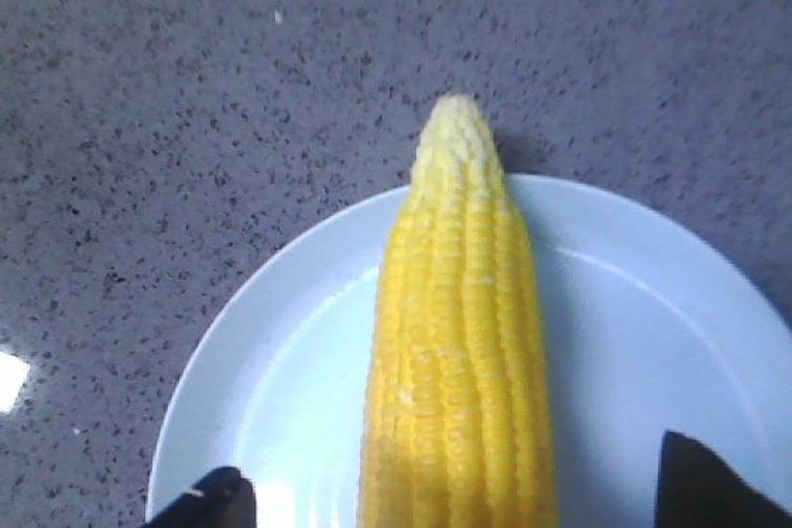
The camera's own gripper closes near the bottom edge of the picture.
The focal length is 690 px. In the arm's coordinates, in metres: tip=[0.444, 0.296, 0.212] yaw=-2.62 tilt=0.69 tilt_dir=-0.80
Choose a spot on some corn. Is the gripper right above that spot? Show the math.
Corn: pixel (459, 425)
Spot straight below the gripper: (502, 520)
Offset right in the picture ≈ -0.009 m
Offset up in the picture ≈ 0.020 m
Picture right, in the arm's axes = (cos(yaw), sin(yaw)) = (cos(-2.62), sin(-2.62)) = (-0.867, -0.498)
Picture up, in the arm's axes = (-sin(yaw), cos(yaw)) = (0.498, -0.867)
Move = offset right × picture right + offset up × picture up = -0.009 × (-0.867, -0.498) + 0.020 × (0.498, -0.867) = (0.018, -0.013) m
Target = tip + move = (0.444, 0.296) + (0.018, -0.013) = (0.462, 0.283) m
Distance to move = √(0.018² + (-0.013)²) = 0.022 m
Lined up (within 0.02 m)? 0.022 ≥ 0.02, so no
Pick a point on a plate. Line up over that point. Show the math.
Plate: pixel (664, 325)
Spot straight below the gripper: (502, 520)
Offset right in the picture ≈ 0.042 m
Offset up in the picture ≈ 0.053 m
Picture right, in the arm's axes = (cos(yaw), sin(yaw)) = (cos(-2.62), sin(-2.62)) = (-0.867, -0.498)
Picture up, in the arm's axes = (-sin(yaw), cos(yaw)) = (0.498, -0.867)
Move = offset right × picture right + offset up × picture up = 0.042 × (-0.867, -0.498) + 0.053 × (0.498, -0.867) = (-0.010, -0.067) m
Target = tip + move = (0.444, 0.296) + (-0.010, -0.067) = (0.434, 0.229) m
Distance to move = √((-0.010)² + (-0.067)²) = 0.068 m
Lined up before moving (within 0.02 m)? 0.068 ≥ 0.02, so no
